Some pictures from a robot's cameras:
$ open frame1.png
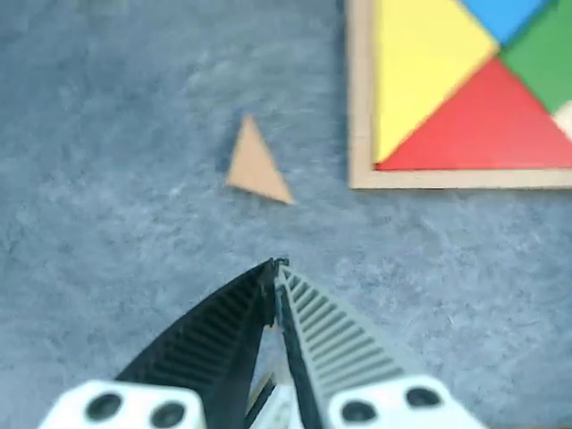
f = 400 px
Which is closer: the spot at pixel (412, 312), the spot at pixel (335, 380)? The spot at pixel (335, 380).
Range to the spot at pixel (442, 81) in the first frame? Roughly 6.7 in.
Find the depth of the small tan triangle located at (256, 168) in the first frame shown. Roughly 7.8 in.
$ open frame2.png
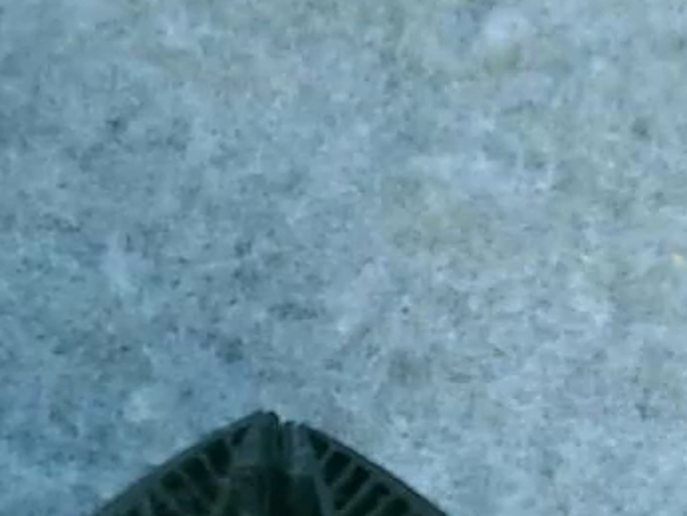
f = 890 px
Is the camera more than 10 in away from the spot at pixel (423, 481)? No.
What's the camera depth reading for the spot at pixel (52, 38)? Roughly 5.6 in.
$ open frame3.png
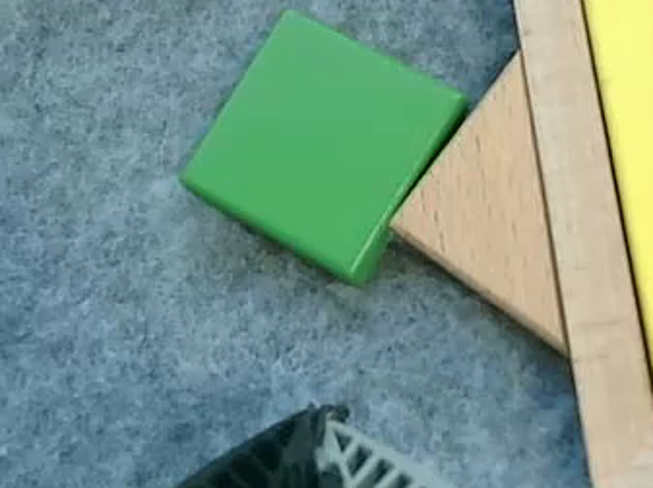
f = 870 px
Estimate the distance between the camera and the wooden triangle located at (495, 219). Roughly 5.4 in.
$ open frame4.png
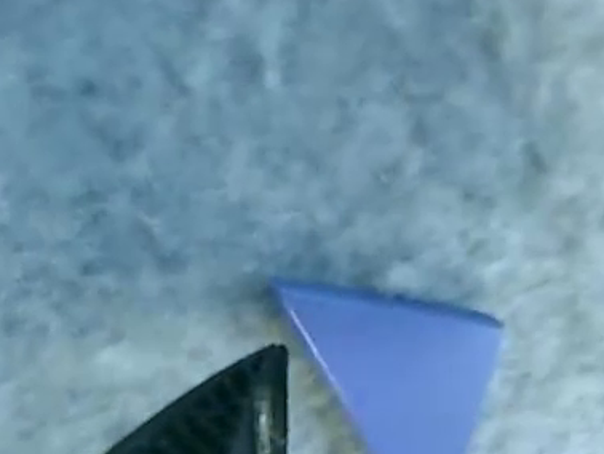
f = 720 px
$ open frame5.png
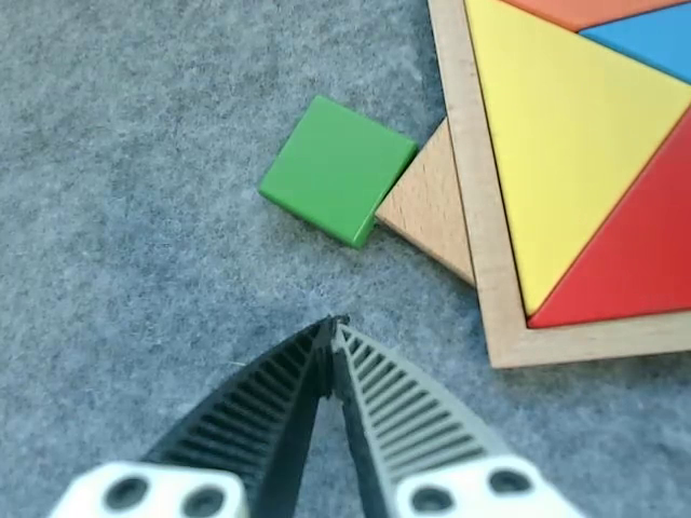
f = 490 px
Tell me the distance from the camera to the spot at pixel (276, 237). Roughly 6.2 in.
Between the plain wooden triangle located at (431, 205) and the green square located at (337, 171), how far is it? Roughly 1.2 in.
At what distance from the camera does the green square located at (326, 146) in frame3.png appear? Roughly 5.8 in.
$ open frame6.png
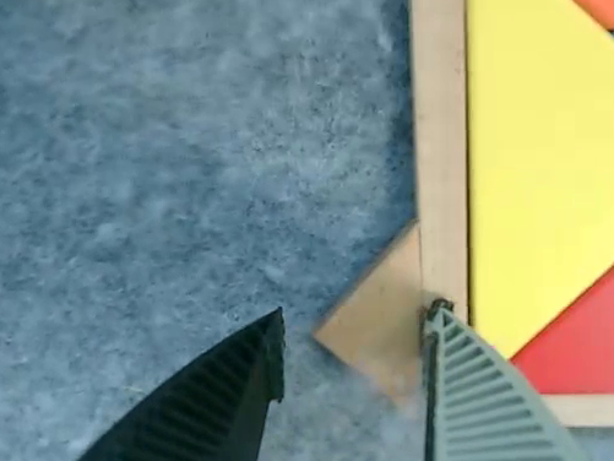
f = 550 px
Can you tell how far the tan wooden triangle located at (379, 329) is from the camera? Roughly 4.9 in.
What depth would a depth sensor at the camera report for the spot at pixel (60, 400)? Roughly 5.6 in.
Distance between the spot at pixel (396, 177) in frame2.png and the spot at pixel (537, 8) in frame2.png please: Roughly 1.4 in.
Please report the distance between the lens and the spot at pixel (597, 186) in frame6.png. Roughly 4.3 in.
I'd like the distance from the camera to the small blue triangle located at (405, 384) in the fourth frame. Roughly 5.2 in.
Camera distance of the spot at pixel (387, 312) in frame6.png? Roughly 4.8 in.
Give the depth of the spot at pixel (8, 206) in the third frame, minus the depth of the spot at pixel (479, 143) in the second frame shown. 1.3 in.
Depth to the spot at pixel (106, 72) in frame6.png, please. Roughly 4.7 in.
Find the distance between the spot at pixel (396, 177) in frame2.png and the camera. Roughly 5.5 in.
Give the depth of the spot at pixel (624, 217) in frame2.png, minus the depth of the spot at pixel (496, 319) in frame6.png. 0.9 in.
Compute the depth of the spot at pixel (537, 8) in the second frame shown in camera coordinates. Roughly 5.8 in.
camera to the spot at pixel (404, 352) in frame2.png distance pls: Roughly 5.3 in.
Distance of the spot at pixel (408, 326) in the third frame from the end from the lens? Roughly 5.2 in.
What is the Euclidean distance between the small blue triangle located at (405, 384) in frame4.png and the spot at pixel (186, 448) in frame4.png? Roughly 1.9 in.
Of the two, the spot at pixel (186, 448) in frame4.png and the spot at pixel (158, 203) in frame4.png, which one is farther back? The spot at pixel (158, 203) in frame4.png.
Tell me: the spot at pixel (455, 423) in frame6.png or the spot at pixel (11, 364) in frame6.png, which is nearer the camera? The spot at pixel (455, 423) in frame6.png.
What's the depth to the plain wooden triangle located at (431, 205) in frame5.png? Roughly 5.4 in.
